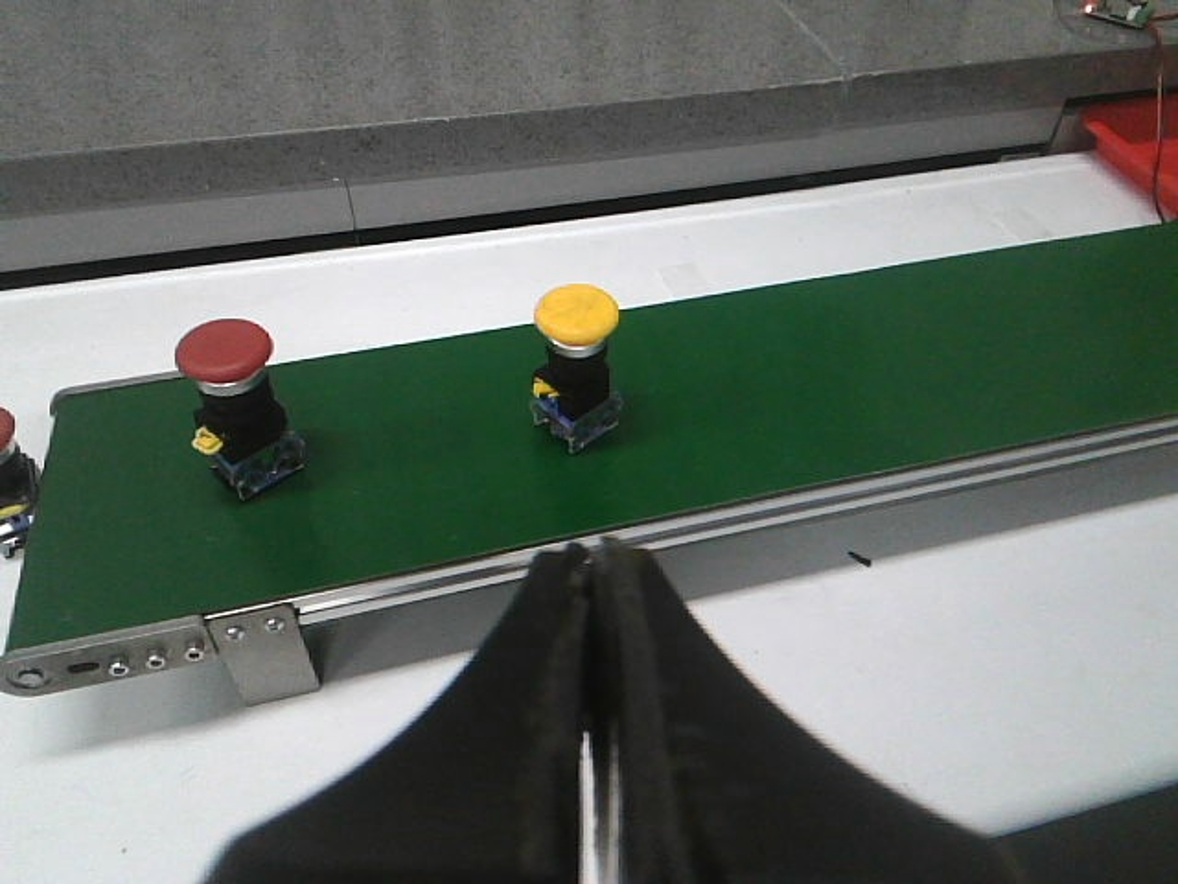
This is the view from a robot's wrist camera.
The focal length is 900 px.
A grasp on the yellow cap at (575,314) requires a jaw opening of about 0.036m.
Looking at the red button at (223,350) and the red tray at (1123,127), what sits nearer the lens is the red button.
